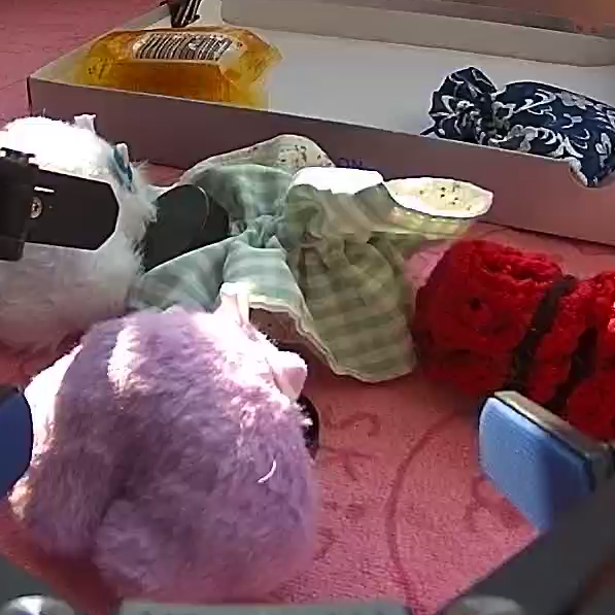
If you cut out the yellow packet seen at 183,62 and the blue floral pouch and pasted them in a row reversing their left-to-right order, which would be leftmost, the yellow packet seen at 183,62 or the blue floral pouch?
[A] the blue floral pouch
[B] the yellow packet
Answer: A
Put a dot at the midpoint of the blue floral pouch and the purple fluffy toy: is the purple fluffy toy to the dot's left or right?
[A] left
[B] right
Answer: A
Of the two sideways gaps around the yellow packet seen at 183,62, is the gap to the left border the larger one?
[A] yes
[B] no
Answer: B
